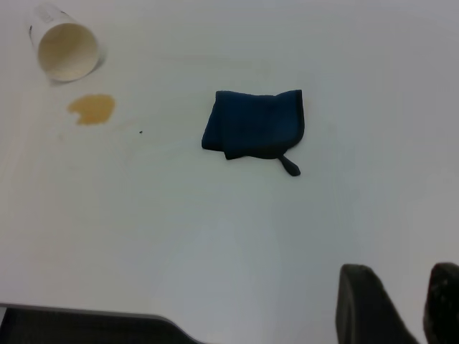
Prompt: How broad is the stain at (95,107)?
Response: about 66 millimeters

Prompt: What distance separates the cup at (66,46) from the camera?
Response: about 663 millimeters

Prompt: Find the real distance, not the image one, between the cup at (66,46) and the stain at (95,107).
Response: about 111 millimeters

